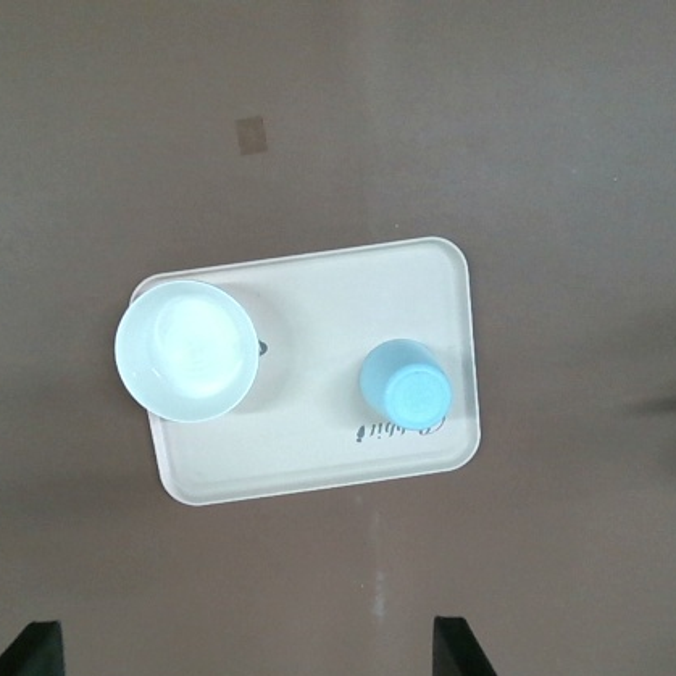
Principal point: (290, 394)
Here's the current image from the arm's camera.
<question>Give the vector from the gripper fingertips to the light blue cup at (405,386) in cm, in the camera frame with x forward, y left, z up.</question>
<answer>(33.5, -10.2, 6.8)</answer>
